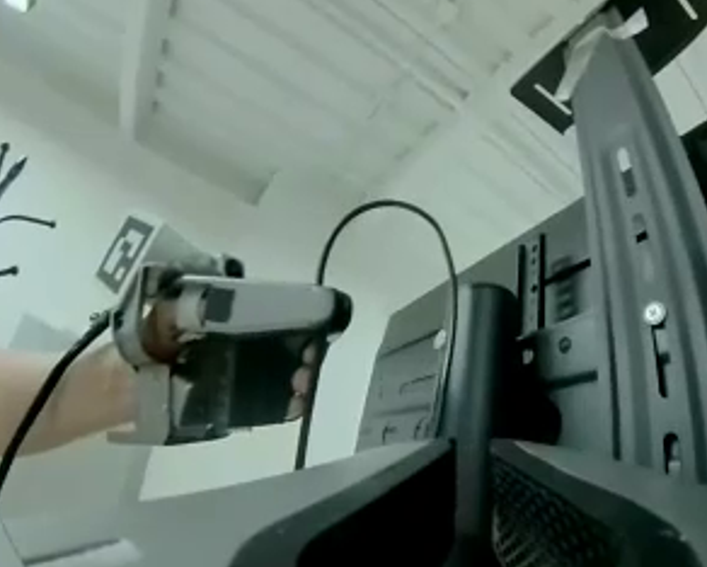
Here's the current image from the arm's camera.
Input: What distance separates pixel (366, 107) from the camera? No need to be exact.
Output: 175 cm or so.
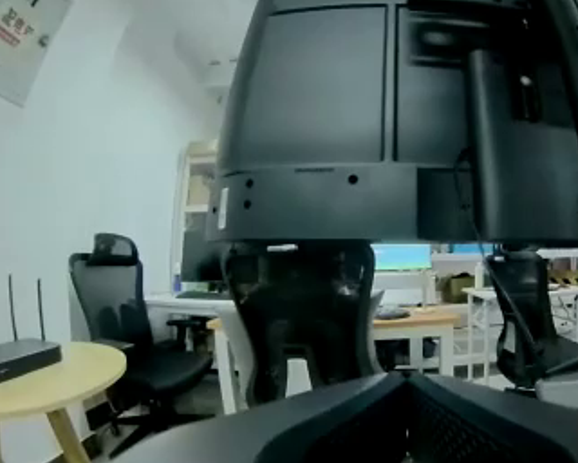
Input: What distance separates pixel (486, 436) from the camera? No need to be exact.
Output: 5 cm or so.
